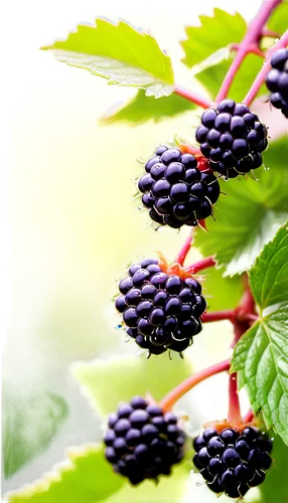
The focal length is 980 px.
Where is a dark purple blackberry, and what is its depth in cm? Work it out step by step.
Location: (159, 308)
Opposite edges: (131, 264), (185, 348)
Apparent size = √((185 − 131)² + (348 − 264)²) = 100 px
Actual size ≈ 2.2 cm
Distance = focal length × actual size / apparent size = 980 × 2.2 / 100 = 21.6 cm
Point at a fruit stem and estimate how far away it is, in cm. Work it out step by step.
Location: (192, 384)
Opposite edges: (160, 405), (228, 359)
Apparent size = √((228 − 160)² + (405 − 359)²) = 82 px
Actual size ≈ 2.0 cm
Distance = focal length × actual size / apparent size = 980 × 2.0 / 82 = 23.9 cm
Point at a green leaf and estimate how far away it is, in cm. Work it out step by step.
Location: (116, 54)
Opposite edges: (56, 37), (172, 72)
Apparent size = √((172 − 56)² + (72 − 37)²) = 121 px
Actual size ≈ 3.0 cm
Distance = focal length × actual size / apparent size = 980 × 3.0 / 121 = 24.3 cm
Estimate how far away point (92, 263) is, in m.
0.294
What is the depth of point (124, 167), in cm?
29.4
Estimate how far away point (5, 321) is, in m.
0.295
